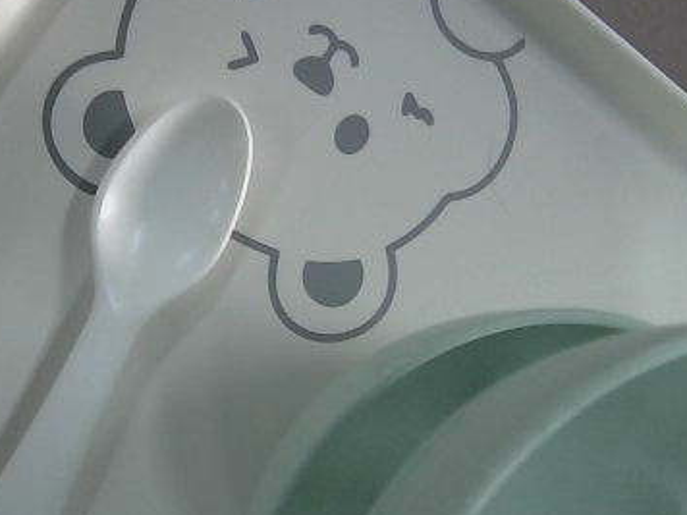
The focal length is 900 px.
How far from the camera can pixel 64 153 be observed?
207mm

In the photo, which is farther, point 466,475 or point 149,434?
point 149,434

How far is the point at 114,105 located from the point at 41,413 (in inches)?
2.99

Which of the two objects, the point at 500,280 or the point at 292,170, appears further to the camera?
the point at 500,280

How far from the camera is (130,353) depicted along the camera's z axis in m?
0.215

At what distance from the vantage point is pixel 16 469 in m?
0.209

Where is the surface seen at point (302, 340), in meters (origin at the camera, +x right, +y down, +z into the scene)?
(-0.011, 0.021, 0.231)

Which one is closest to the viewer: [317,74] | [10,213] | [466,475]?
[466,475]

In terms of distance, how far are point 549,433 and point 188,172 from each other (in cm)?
10.2

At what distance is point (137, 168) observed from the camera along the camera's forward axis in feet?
0.677

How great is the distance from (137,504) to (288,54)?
0.118 meters

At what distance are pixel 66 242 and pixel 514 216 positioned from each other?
4.68 inches

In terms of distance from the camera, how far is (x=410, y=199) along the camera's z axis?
0.781 feet

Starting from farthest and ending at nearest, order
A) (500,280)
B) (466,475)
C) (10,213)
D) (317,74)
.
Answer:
(500,280), (317,74), (10,213), (466,475)

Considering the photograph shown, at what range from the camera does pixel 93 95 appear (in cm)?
20.8

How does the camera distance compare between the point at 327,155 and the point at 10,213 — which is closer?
the point at 10,213

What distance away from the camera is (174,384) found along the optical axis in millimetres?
221

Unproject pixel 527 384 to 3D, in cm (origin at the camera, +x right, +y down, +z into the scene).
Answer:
(3.5, 2.4, 17.6)

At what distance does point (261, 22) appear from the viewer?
0.722 ft

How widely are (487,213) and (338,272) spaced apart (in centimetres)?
4.5

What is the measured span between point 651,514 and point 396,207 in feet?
0.302

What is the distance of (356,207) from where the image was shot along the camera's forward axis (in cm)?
23.3

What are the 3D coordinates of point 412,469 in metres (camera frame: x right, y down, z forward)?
(0.013, 0.040, 0.172)
